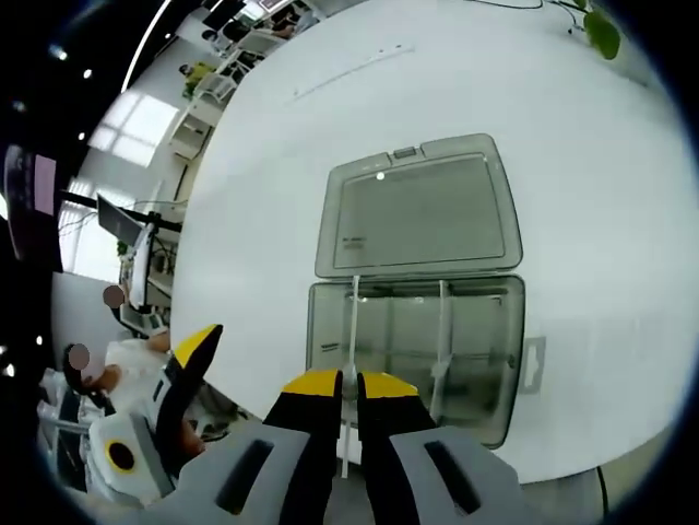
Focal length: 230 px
By my estimate, the surface at (532,248) is fourteen centimetres from the camera.
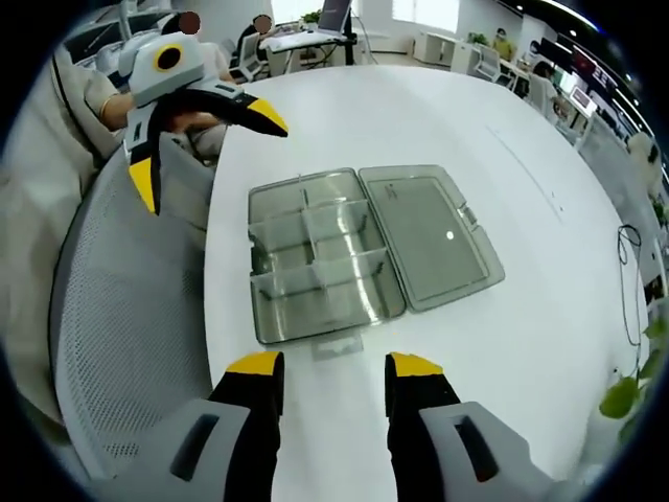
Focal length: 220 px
By my estimate, the surface at (393,95) is forty-one centimetres from the camera.
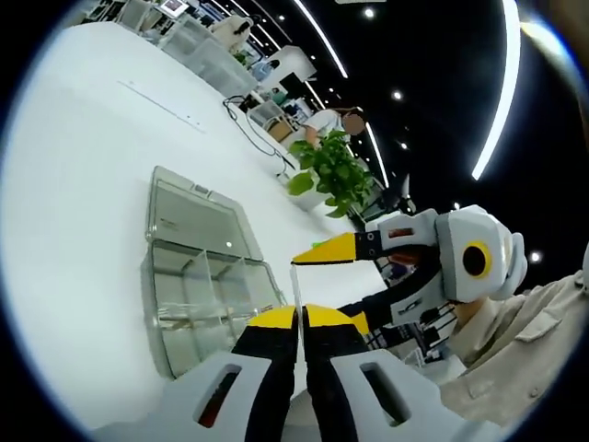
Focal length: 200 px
By my estimate, the surface at (390,309) is thirteen centimetres from the camera.
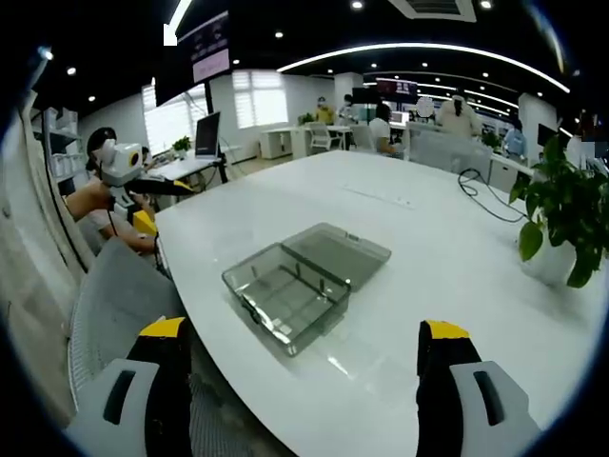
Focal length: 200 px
By my estimate, the box at (286,296) is thirty centimetres from the camera.
